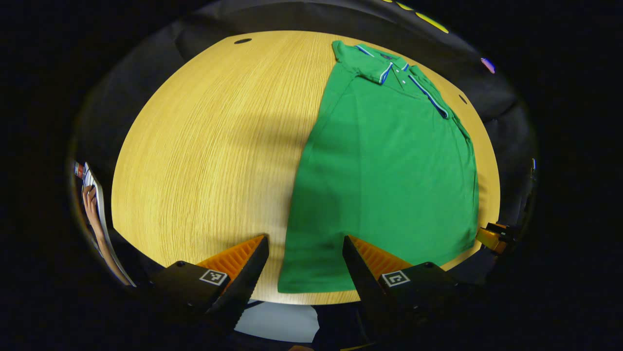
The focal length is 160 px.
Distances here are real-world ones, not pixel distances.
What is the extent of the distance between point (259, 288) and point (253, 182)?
0.152m

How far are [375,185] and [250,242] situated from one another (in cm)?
15.9

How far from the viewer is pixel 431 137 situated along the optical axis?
21.1 cm

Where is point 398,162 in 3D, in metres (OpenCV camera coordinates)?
(0.123, -0.025, 0.192)

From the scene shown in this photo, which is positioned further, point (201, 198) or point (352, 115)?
point (352, 115)

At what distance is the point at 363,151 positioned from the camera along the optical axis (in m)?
0.189

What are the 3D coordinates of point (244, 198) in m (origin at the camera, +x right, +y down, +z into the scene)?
(-0.073, 0.026, 0.162)

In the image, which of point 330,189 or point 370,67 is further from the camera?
point 370,67

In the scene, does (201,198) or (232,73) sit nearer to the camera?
(201,198)

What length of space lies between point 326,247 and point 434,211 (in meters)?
0.178

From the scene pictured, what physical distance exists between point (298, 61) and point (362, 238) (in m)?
0.370

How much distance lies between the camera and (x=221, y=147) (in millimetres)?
172

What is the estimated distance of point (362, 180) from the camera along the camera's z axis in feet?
0.590

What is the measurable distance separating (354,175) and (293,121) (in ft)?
0.362

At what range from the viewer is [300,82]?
0.213m

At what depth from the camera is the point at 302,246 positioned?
15.6 centimetres

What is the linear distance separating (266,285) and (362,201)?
0.547 ft

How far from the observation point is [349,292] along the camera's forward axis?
5.80 inches

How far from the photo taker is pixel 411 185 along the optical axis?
0.186 meters

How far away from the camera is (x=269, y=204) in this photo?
0.536ft

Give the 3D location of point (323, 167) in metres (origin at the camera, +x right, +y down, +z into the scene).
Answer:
(0.015, -0.014, 0.177)
